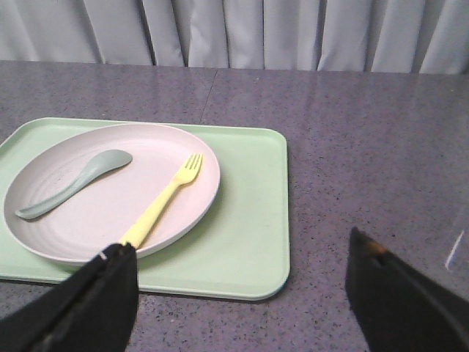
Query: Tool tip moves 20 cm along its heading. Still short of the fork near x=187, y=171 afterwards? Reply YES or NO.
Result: YES
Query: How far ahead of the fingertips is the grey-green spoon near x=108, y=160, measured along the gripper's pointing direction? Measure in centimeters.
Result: The grey-green spoon near x=108, y=160: 31.7 cm.
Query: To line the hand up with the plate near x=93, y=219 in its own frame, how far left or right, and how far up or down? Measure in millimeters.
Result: In the gripper's own frame, pointing the fingers straight at the plate near x=93, y=219 calls for a shift of 152 mm left and 116 mm down.
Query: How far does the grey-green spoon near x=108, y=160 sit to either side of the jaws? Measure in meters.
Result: Best guess: 0.157 m left.
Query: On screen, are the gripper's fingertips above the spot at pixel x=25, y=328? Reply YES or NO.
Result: YES.
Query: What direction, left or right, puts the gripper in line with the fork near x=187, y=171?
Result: Left, no doubt.
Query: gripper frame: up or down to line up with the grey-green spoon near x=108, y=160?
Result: For pointing at the grey-green spoon near x=108, y=160, the required vertical shift in the gripper's own frame is down.
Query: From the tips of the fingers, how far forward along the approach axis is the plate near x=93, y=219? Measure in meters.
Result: 0.243 m ahead.
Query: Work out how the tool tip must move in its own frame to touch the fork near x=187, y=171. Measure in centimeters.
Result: In the gripper frame, the offset from the fingertips to the fork near x=187, y=171 is 5.9 cm left, 8.8 cm down and 30.9 cm forward.
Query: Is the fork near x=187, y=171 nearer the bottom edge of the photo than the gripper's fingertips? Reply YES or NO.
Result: NO.
